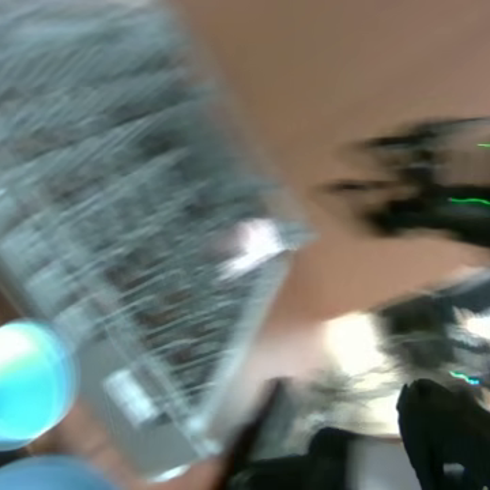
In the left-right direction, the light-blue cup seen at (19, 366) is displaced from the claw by 5.1 in left.
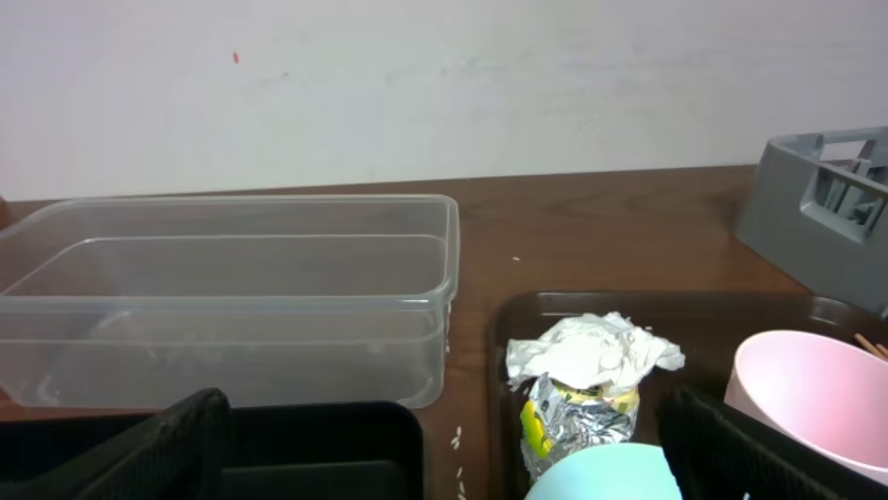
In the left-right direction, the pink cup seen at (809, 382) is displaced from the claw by 7.2 in right.
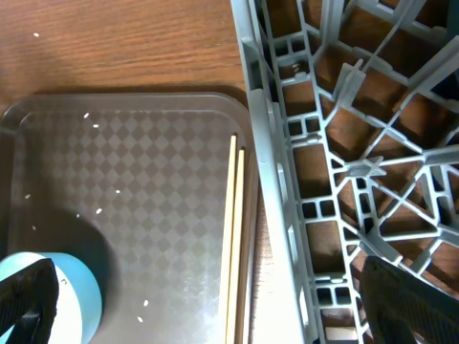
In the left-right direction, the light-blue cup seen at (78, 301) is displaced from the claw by 4.9 in left.
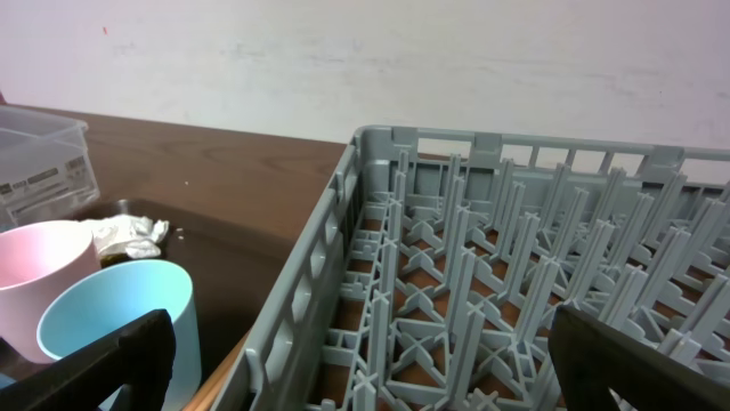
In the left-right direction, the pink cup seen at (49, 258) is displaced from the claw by 9.4 in left.
